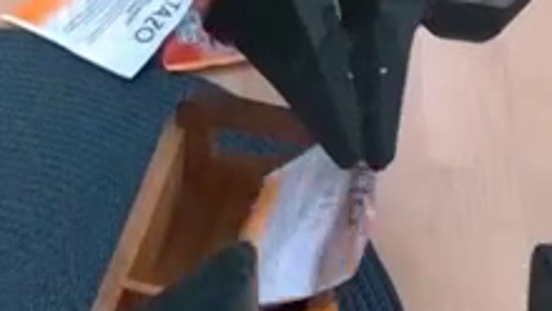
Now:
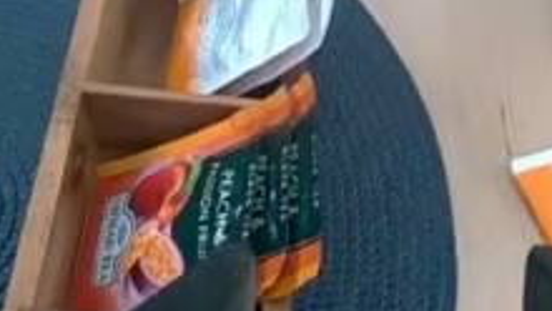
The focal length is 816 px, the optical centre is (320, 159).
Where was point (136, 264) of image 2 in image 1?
out of view
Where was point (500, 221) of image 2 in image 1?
out of view
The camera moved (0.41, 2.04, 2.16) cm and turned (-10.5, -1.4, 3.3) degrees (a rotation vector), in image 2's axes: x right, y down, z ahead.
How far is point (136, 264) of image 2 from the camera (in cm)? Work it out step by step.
Same point in image 1: out of view, so can't triangulate
Depth ≈ 23.8 cm
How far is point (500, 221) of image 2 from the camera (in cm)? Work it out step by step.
Same point in image 1: out of view, so can't triangulate
Depth ≈ 30.8 cm
